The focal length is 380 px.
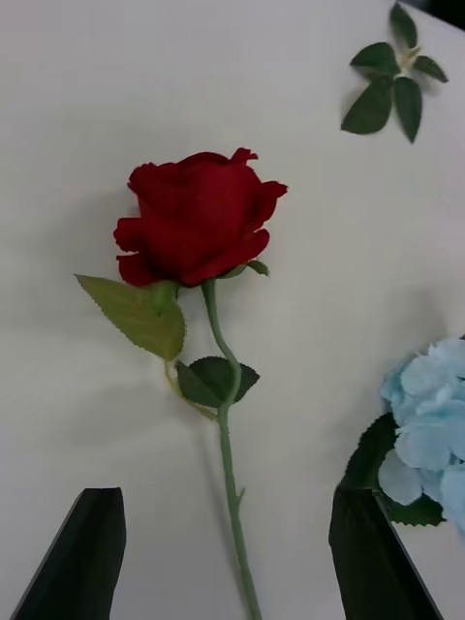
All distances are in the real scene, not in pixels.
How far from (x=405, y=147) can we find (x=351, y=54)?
0.10 m

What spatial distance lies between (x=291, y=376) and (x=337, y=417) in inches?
2.25

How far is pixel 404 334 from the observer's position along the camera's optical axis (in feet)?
1.12

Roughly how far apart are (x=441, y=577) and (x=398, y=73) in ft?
1.55

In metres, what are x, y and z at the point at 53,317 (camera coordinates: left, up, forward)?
(0.092, -0.004, 0.197)

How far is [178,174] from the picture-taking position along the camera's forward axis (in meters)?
0.17

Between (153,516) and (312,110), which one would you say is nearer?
(153,516)

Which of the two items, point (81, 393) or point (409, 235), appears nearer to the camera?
point (81, 393)

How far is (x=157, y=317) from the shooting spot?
0.19m

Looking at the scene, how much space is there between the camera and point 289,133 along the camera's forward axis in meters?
0.28

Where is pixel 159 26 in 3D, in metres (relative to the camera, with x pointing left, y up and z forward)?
(0.044, 0.178, 0.235)

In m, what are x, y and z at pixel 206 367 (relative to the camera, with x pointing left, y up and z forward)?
(0.014, -0.035, 0.235)

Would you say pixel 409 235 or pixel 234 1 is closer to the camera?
pixel 234 1

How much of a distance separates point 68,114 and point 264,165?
131 millimetres

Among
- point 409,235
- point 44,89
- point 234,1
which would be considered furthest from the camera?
point 409,235

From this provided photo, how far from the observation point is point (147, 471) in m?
0.22

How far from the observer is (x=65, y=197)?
8.01 inches

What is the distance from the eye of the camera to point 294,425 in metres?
0.27

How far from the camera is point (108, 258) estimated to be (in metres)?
0.21

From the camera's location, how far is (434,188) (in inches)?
14.83

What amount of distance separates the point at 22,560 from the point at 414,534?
31.6 centimetres

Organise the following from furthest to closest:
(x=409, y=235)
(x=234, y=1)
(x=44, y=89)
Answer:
(x=409, y=235) → (x=234, y=1) → (x=44, y=89)

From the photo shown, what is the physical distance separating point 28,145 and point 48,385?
0.409 feet
